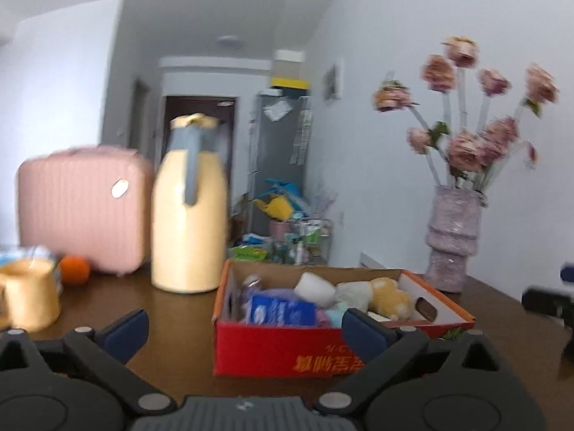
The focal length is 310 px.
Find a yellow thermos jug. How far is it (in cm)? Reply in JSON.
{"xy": [188, 223], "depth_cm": 50.6}
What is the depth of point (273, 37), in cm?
315.3
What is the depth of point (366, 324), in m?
0.115
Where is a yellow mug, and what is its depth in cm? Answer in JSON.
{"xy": [20, 293], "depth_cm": 31.7}
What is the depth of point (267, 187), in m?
3.030
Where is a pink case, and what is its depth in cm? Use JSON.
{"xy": [81, 206], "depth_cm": 52.7}
